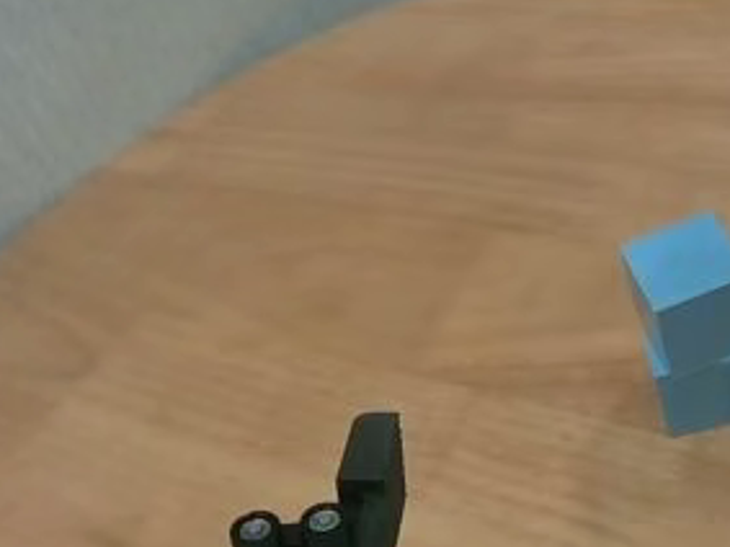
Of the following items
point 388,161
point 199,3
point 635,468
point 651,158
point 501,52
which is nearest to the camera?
point 635,468

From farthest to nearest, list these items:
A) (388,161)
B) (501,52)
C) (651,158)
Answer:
(501,52) → (388,161) → (651,158)

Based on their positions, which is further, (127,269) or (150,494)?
(127,269)

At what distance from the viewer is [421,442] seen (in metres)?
0.349

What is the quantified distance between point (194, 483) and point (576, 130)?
8.30 inches

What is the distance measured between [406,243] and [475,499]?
0.427 feet

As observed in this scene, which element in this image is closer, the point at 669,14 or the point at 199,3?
the point at 669,14

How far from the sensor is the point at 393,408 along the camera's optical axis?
363mm

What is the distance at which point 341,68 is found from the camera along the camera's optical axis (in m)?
0.543

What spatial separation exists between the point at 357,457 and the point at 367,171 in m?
0.312

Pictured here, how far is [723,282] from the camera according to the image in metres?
0.270

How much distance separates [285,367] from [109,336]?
9.2cm

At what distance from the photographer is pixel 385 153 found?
0.475 metres

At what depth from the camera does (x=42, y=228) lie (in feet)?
1.734

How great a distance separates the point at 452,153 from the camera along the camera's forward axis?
457 mm

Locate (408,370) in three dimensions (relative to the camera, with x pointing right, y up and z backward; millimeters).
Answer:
(17, -34, -374)

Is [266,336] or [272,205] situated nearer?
[266,336]

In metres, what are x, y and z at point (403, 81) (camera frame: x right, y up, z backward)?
(0.020, 0.098, -0.512)

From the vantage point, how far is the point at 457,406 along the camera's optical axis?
1.160 feet

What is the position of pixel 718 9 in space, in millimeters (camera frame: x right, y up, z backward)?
(171, 128, -463)

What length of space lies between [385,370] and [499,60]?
192 mm

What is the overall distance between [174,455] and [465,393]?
0.356 ft

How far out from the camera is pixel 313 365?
393 mm
